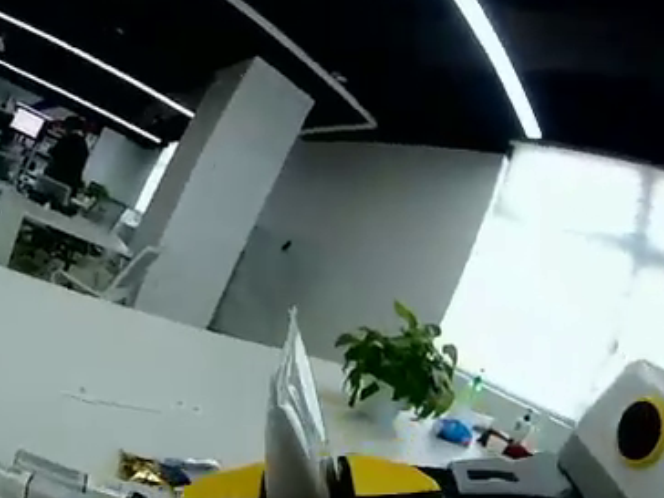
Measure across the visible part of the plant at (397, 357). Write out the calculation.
Actual span ~ 34.9 cm
Opposite edges: (346, 353), (455, 363)
Apparent span = sqrt((455 - 346)**2 + (363 - 353)**2) = 109 px
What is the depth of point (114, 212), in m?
3.527
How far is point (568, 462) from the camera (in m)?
0.135
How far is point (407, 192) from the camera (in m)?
3.235
